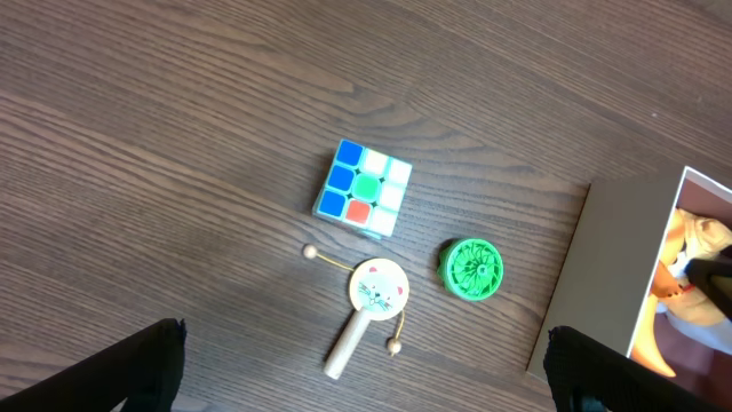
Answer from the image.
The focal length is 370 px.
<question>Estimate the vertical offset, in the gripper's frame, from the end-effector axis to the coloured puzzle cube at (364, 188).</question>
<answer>down by 0.032 m</answer>
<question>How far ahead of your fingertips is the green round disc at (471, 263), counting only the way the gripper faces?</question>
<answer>around 0.186 m</answer>
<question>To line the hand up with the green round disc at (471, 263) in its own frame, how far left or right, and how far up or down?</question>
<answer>right by 0.086 m, down by 0.106 m</answer>
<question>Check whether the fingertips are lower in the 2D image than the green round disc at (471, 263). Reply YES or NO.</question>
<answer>YES</answer>
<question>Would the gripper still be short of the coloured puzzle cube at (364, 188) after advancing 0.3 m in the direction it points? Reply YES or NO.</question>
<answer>NO</answer>
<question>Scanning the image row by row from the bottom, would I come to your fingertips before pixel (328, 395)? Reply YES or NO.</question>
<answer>NO</answer>
